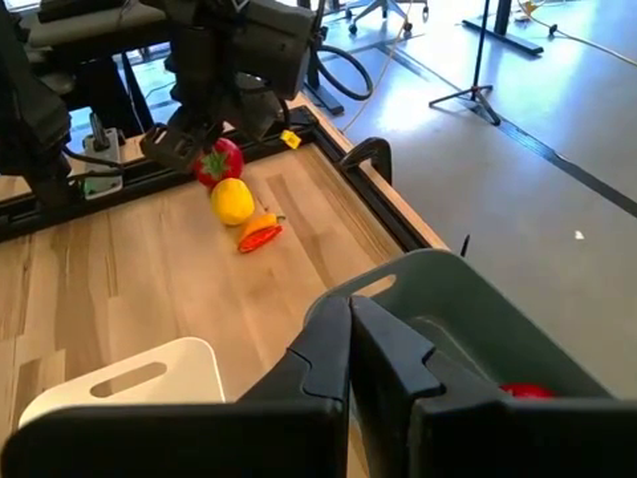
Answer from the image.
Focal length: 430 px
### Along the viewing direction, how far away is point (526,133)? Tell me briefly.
Looks like 7.2 feet.

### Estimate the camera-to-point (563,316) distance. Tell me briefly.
Close to 4.6 feet.

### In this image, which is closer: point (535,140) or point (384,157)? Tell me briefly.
Closer: point (384,157)

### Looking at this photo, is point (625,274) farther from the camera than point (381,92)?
No

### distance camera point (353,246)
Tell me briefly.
I'd say 1.6 feet.

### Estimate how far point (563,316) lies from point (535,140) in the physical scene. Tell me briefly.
Close to 3.6 feet.

